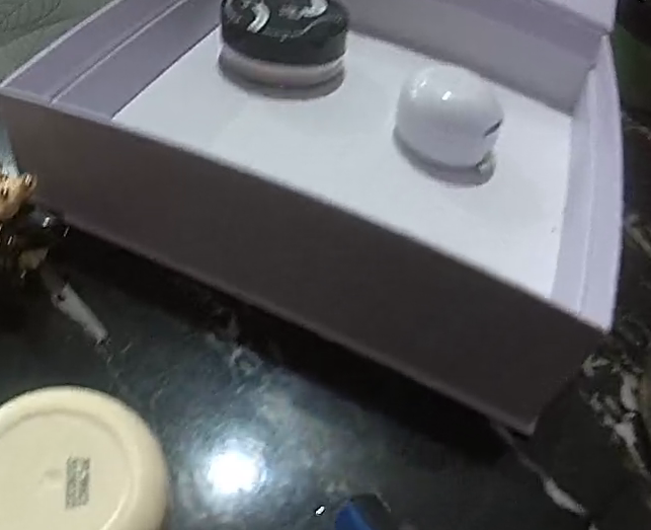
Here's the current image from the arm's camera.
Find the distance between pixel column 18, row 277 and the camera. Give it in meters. 0.205
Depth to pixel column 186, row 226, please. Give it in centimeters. 21.3
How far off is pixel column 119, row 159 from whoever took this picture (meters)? 0.202
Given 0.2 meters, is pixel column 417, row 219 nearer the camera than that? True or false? false
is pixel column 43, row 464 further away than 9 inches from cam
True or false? false
